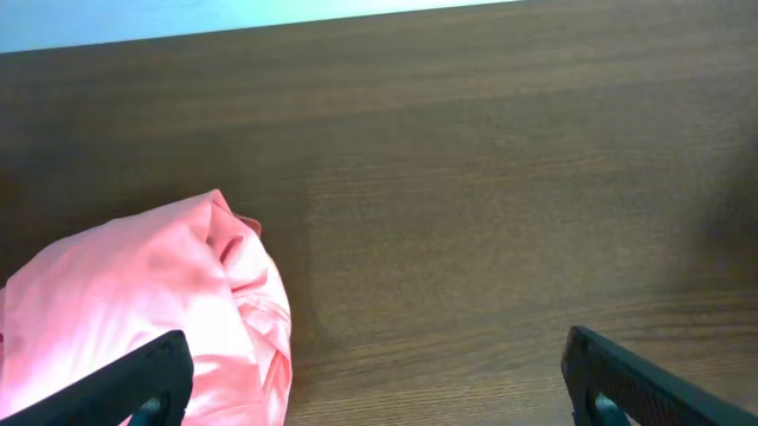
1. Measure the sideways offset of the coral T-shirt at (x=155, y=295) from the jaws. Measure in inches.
left 5.7
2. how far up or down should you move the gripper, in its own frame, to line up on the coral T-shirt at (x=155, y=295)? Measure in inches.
down 3.3
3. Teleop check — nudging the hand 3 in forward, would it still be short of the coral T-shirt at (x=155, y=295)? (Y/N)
Y.
